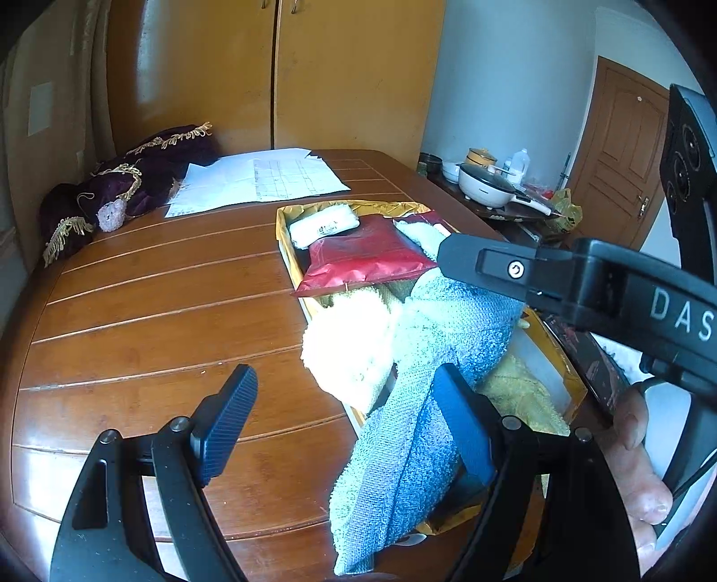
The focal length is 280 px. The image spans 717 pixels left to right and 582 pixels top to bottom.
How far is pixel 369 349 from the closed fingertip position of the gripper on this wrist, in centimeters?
1.8

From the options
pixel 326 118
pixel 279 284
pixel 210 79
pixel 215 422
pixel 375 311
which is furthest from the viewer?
pixel 326 118

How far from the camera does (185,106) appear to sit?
17.11 inches

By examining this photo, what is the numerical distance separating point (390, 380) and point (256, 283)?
16.6 cm

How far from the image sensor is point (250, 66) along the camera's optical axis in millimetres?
431

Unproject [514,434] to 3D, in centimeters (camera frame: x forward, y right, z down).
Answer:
(6.3, 5.0, 4.2)

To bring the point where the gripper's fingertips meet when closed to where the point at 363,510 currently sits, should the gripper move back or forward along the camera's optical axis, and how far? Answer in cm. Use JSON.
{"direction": "back", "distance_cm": 4.7}

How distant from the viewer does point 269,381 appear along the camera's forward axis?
0.609 feet

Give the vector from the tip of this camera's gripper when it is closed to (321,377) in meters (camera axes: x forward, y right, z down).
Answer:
(0.004, -0.011, 0.007)

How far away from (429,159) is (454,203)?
3.384 ft

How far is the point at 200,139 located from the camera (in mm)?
458

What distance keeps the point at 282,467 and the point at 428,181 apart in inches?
22.05

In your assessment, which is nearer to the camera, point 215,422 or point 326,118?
point 215,422

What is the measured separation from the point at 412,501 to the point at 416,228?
156mm

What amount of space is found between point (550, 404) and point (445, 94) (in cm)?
155.9

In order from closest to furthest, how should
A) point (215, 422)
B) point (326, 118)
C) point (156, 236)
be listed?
point (215, 422)
point (156, 236)
point (326, 118)

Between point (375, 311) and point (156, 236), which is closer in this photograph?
point (375, 311)

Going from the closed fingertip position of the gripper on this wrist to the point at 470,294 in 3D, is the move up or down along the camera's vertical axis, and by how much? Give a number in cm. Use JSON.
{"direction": "up", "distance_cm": 3.4}

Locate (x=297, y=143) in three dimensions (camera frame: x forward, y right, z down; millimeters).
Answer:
(603, -117, -370)

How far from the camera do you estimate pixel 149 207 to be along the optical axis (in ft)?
1.139

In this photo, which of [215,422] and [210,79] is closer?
[215,422]

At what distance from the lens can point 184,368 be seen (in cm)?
18.1

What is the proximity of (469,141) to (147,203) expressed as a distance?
5.378 ft

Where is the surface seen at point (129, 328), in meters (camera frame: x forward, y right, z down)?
(0.197, -0.198, 0.032)

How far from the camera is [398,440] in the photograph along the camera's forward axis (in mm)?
100

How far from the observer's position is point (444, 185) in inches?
47.73

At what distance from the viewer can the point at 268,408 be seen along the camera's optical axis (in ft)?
0.559
